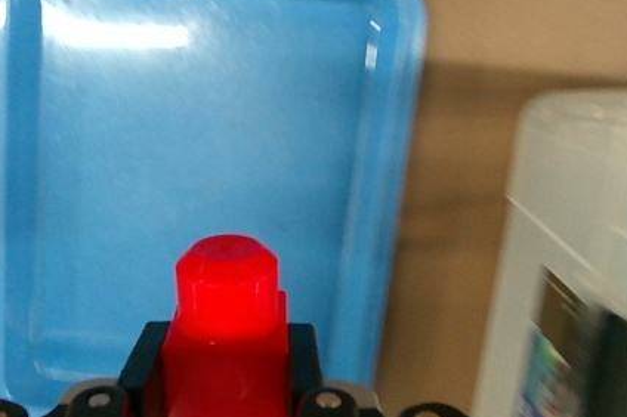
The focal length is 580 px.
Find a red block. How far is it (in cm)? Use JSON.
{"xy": [226, 339], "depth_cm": 14.1}
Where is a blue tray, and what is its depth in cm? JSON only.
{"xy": [185, 92], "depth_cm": 37.9}
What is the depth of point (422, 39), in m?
0.346
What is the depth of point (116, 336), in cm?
41.5
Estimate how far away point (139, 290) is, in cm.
40.8
